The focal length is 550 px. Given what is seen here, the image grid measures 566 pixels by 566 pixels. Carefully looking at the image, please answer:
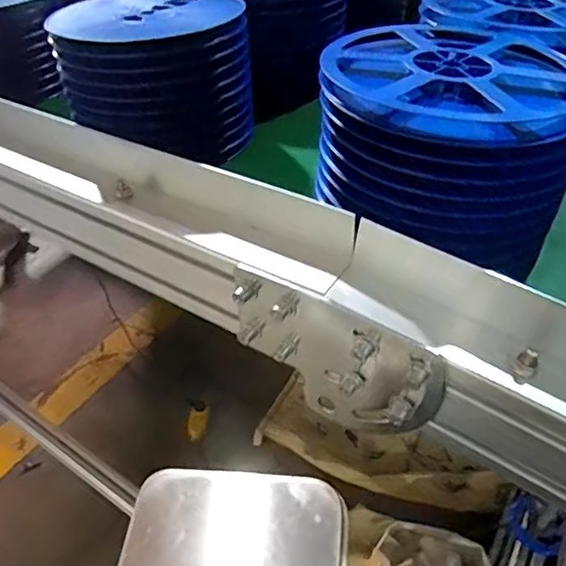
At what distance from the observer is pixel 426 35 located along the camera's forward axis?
435 millimetres

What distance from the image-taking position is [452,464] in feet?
5.008

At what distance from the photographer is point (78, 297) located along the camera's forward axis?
201.8cm

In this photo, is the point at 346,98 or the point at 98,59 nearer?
the point at 346,98

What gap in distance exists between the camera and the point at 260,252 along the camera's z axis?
0.388m

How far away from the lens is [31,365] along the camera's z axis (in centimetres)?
194.8

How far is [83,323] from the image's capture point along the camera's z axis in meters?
2.000

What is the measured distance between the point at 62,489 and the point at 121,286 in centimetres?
75.1

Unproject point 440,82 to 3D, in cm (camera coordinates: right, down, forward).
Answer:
(10.2, -13.0, 35.7)

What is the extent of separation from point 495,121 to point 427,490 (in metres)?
1.366

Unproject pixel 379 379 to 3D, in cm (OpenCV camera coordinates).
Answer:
(7.0, 7.0, 40.5)

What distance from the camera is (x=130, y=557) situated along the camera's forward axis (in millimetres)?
364

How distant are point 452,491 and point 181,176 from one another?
1.305 m

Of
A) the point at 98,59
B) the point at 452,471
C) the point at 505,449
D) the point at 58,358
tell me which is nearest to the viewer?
the point at 505,449

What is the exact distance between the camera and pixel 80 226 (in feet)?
4.038

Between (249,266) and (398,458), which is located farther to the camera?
(398,458)

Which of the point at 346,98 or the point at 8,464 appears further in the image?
the point at 8,464

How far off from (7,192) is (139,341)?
99.6 centimetres

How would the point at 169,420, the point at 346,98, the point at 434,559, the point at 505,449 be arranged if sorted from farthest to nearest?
the point at 169,420 > the point at 434,559 > the point at 505,449 > the point at 346,98

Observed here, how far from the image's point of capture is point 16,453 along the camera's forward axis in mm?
1567

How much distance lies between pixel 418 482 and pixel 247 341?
126.4 cm

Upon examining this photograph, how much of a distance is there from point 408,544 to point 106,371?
117.3 cm

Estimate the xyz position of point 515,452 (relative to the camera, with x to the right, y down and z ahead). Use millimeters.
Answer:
(164, 120, 397)
